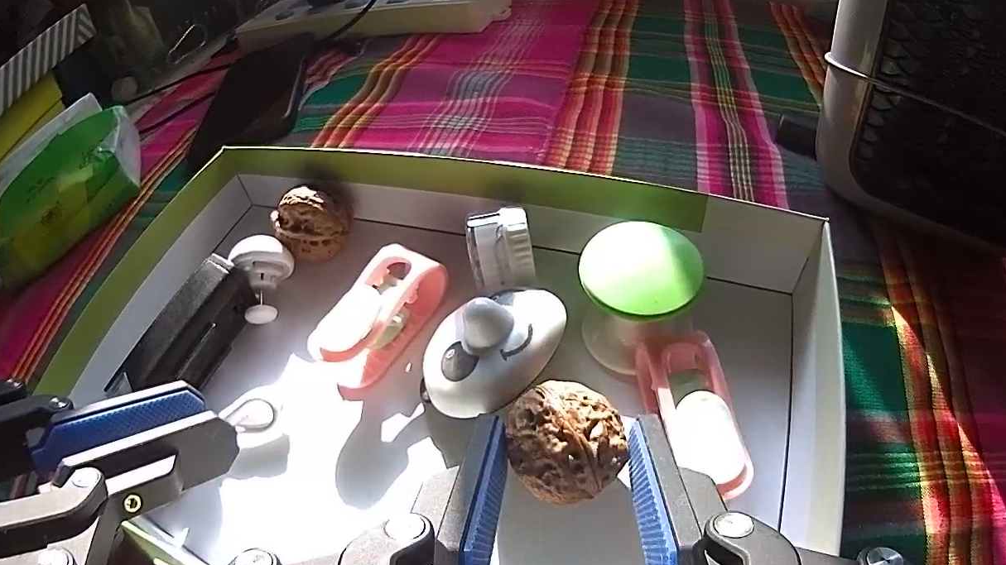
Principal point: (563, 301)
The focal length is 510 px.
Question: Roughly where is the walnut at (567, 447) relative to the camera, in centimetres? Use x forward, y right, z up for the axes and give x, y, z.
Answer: 11.0, 0.1, -3.2

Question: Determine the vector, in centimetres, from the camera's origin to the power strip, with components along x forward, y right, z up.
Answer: 30.5, -6.6, 20.7

